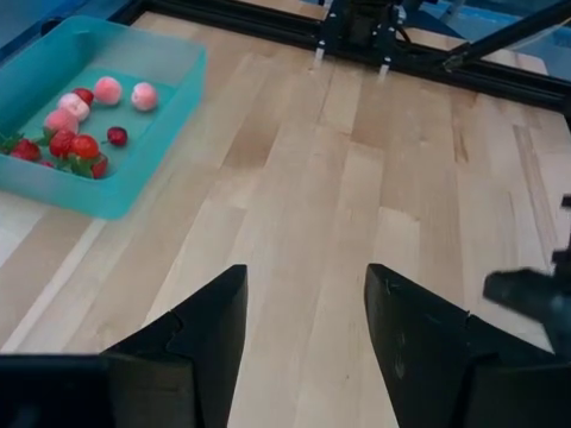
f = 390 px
Input: Estimate the camera's range to the fruit at x=69, y=124. I need it in inches.
Output: ~16.9 inches
Input: Estimate the camera's range to pixel x=351, y=398. I need it in inches.
Output: ~12.0 inches
Input: camera to the tray at x=145, y=143 distance pls
I need it in inches.
Output: ~15.1 inches
Input: Work out which of pixel x=98, y=118 and pixel x=563, y=90 is closer to the camera.
Output: Pixel x=98, y=118
Input: What's the camera's distance to pixel x=129, y=244 (inches)?
Output: ~14.4 inches
